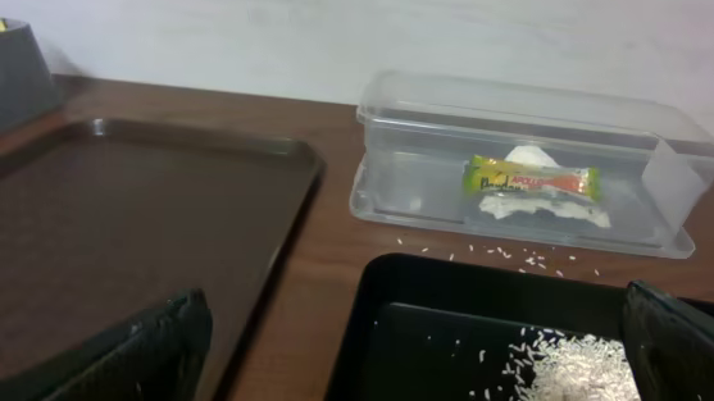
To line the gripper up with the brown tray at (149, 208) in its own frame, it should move 23.4 centimeters to the left and 11.7 centimeters down.
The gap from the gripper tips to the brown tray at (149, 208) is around 36.3 centimeters.
